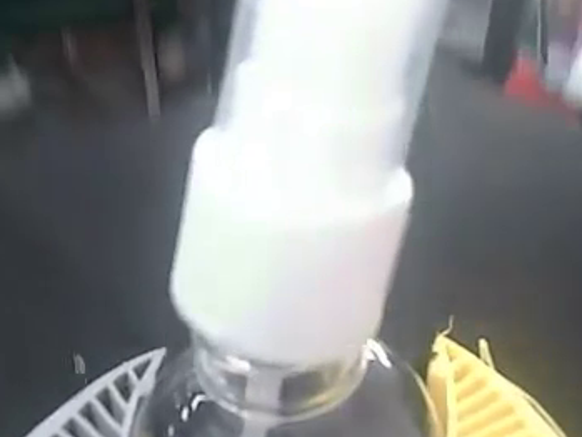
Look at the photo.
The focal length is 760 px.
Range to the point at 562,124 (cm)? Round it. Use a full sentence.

From the viewpoint of this photo, the point at 562,124 is 47cm away.

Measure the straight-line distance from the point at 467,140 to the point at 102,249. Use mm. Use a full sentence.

The 3D distance between the point at 467,140 and the point at 102,249 comes to 224mm.

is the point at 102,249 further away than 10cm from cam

yes

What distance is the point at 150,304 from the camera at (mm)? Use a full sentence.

The distance from the camera to the point at 150,304 is 294mm.

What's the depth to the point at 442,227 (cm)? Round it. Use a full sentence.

Relative to the camera, the point at 442,227 sits at a depth of 36cm.

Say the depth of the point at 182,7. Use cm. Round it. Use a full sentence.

The point at 182,7 appears at a camera distance of 194cm.

